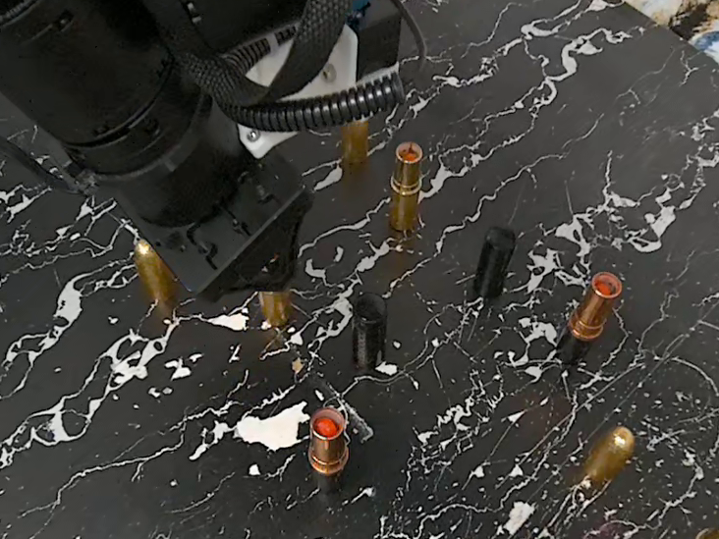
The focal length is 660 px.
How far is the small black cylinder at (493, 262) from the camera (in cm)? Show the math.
Actual size ≈ 4.4 cm
Opposite edges: (484, 299), (503, 227)
Size in pixels = √((503 − 484)² + (299 − 227)²) = 74 px
Distance = focal length × actual size / size in pixels = 660 × 4.4 / 74 = 39.2 cm
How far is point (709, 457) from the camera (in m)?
0.388
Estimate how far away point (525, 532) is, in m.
0.358
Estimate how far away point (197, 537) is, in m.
0.345
